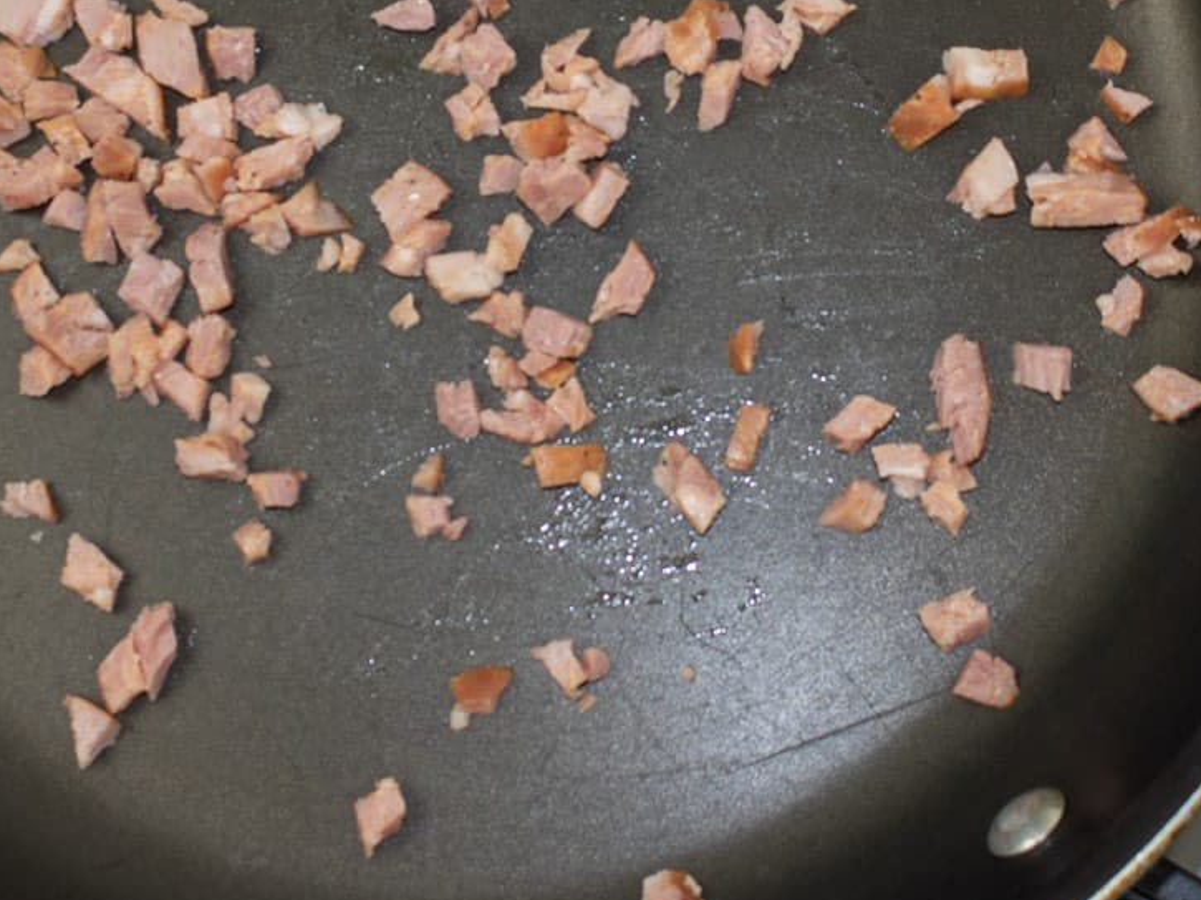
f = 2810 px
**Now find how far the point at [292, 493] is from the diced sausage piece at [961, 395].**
10.9cm

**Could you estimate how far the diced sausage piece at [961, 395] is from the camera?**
45.3cm

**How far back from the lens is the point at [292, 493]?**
45.5cm

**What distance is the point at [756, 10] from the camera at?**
46.8cm

